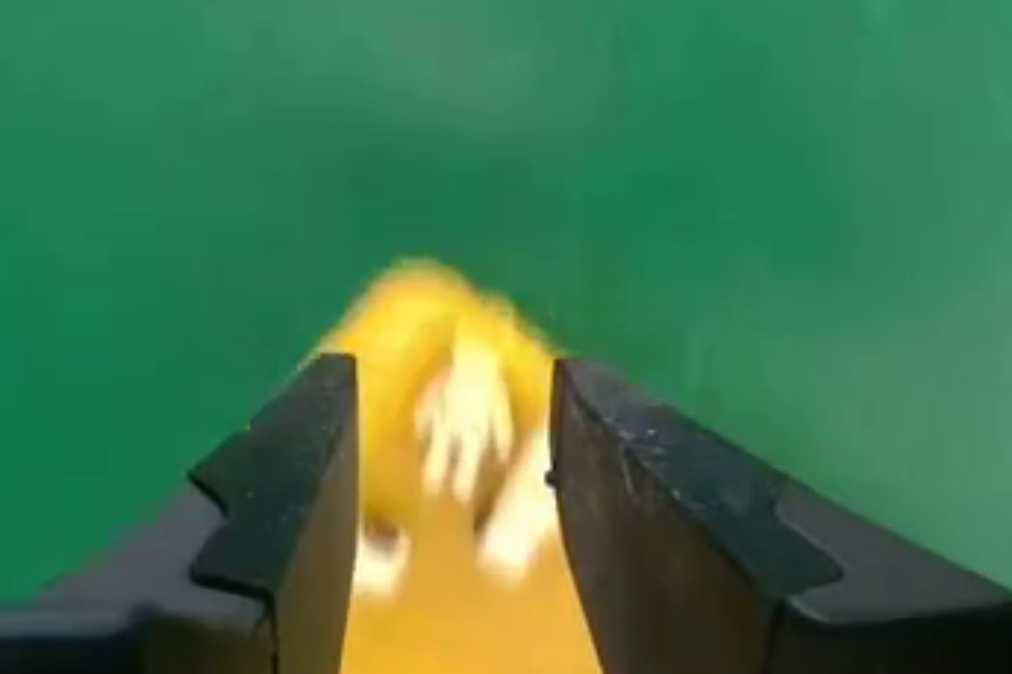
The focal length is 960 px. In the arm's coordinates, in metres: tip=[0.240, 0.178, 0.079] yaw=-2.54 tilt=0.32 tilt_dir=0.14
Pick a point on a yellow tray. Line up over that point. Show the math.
Yellow tray: at (436, 354)
Where the gripper would land: (560, 254)
Offset right in the image: about -0.022 m
Offset up in the image: about -0.018 m
Image right, in the arm's axes = (cos(yaw), sin(yaw)) = (cos(-2.54), sin(-2.54)) = (-0.824, -0.566)
Image up, in the arm's axes = (-sin(yaw), cos(yaw)) = (0.566, -0.824)
Move = offset right * image right + offset up * image up = -0.022 * (-0.824, -0.566) + (-0.018) * (0.566, -0.824) = (0.008, 0.027) m
New position = tip + move = (0.240, 0.178) + (0.008, 0.027) = (0.248, 0.205) m
Distance to move = sqrt(0.008^2 + 0.027^2) = 0.028 m
Lined up before moving (within 0.02 m)? 0.028 >= 0.02, so no
